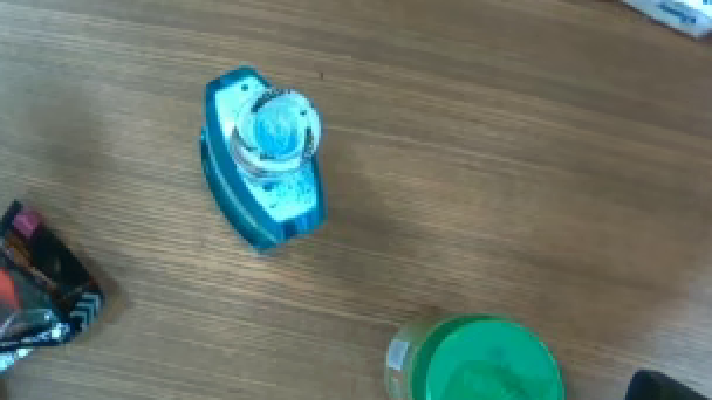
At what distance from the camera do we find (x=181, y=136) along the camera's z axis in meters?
0.438

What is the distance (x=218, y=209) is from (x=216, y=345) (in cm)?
7.7

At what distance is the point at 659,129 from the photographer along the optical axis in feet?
1.631

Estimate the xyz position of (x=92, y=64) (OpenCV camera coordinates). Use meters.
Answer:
(-0.157, -0.081, 0.432)

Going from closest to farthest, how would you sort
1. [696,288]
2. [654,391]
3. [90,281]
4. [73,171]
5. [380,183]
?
[654,391] < [90,281] < [73,171] < [380,183] < [696,288]

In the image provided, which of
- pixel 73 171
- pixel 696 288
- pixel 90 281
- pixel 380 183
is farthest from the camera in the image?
pixel 696 288

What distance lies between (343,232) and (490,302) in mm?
95

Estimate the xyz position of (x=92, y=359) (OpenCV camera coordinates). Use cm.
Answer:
(-14.7, 8.9, 41.4)

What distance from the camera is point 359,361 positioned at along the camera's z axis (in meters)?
0.444

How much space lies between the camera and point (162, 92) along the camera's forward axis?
43.9 centimetres

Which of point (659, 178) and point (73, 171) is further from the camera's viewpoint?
point (659, 178)

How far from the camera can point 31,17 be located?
0.428m

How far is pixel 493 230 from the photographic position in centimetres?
46.8

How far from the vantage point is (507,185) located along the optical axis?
0.473 meters

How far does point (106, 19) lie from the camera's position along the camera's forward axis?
0.437 m

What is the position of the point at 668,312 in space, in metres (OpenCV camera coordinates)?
(0.181, 0.065, 0.484)

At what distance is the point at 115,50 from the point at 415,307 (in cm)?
23.3

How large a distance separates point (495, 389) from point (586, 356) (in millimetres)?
120

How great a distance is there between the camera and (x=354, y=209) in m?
0.453

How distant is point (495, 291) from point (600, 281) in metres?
0.064

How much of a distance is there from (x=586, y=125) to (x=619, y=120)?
0.021 meters

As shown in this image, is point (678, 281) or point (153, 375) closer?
point (153, 375)
